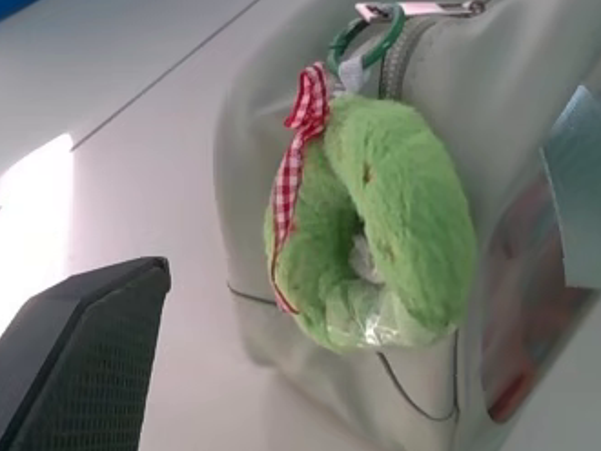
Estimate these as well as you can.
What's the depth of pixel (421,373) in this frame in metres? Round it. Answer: 0.19
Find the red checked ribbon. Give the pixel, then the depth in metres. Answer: (290,186), 0.16 m
